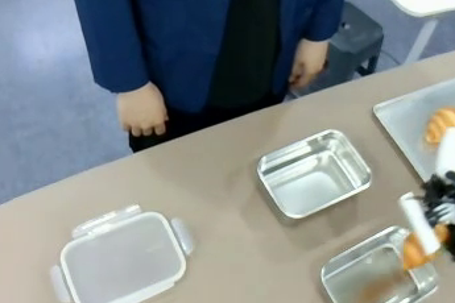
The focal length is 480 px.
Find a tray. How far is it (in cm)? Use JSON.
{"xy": [310, 174], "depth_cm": 86.5}
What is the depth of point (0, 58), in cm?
207.2
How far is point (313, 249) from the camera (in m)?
0.793
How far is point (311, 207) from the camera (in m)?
0.831
